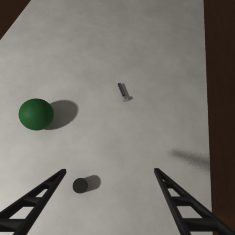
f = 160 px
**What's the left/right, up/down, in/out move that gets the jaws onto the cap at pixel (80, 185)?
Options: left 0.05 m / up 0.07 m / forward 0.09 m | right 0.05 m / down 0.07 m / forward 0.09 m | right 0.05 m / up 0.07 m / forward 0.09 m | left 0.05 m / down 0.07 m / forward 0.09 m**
left 0.05 m / down 0.07 m / forward 0.09 m

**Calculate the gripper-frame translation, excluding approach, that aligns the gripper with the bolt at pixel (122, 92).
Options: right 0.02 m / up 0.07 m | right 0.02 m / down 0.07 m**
right 0.02 m / up 0.07 m

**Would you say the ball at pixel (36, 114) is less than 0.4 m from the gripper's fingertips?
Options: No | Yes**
Yes

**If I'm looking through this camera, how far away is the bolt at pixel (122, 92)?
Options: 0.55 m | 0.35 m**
0.35 m

